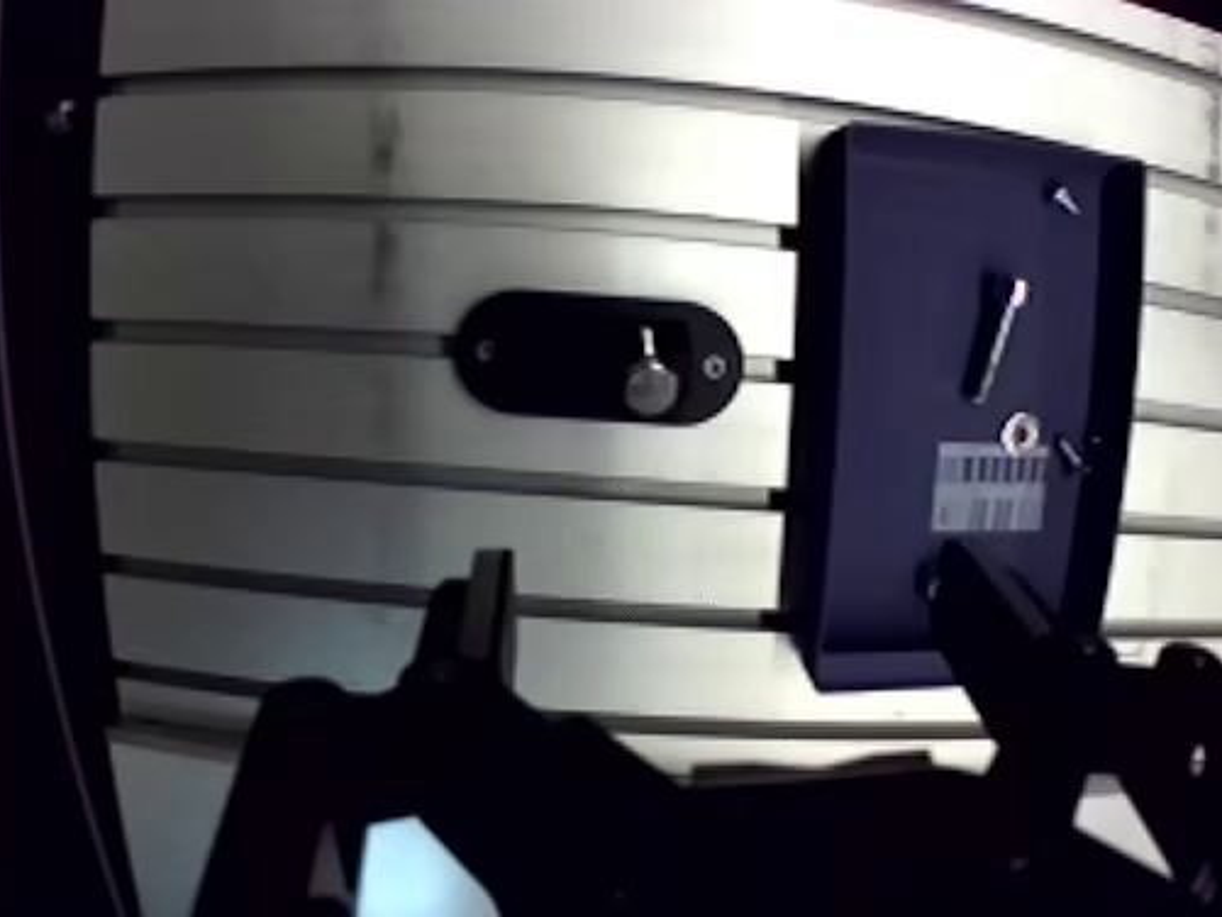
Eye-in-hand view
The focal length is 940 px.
The black oval fixture has a width of 4.4 centimetres.
The physical length of the black oval fixture comes to roughly 10.8 centimetres.
The distance between the lens and the desk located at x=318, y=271 is 33.6 centimetres.
The camera sees the dark tray at a depth of 33.5 centimetres.
